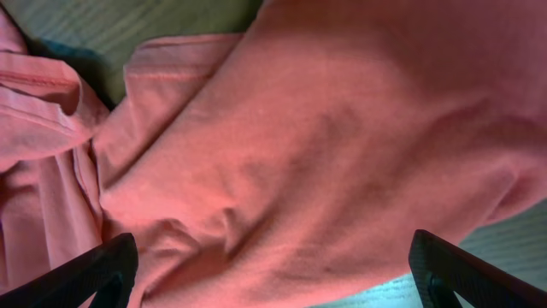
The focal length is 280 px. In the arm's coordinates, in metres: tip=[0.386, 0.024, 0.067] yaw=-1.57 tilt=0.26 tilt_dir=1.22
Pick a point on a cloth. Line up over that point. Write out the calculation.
Cloth: pixel (325, 145)
Spot straight below the gripper: (301, 175)
Gap right in the picture ≈ 0.012 m
Gap up in the picture ≈ 0.015 m
Picture right, in the arm's axes = (cos(yaw), sin(yaw)) = (cos(-1.57), sin(-1.57)) = (0.001, -1.000)
Picture up, in the arm's axes = (-sin(yaw), cos(yaw)) = (1.000, 0.001)
Move = gap right × picture right + gap up × picture up = 0.012 × (0.001, -1.000) + 0.015 × (1.000, 0.001) = (0.015, -0.012) m
Goal = tip + move = (0.386, 0.024) + (0.015, -0.012) = (0.401, 0.012) m
Length of the move = √(0.015² + (-0.012)²) = 0.019 m
Already lined up (within 0.02 m)? 0.019 < 0.02, so yes
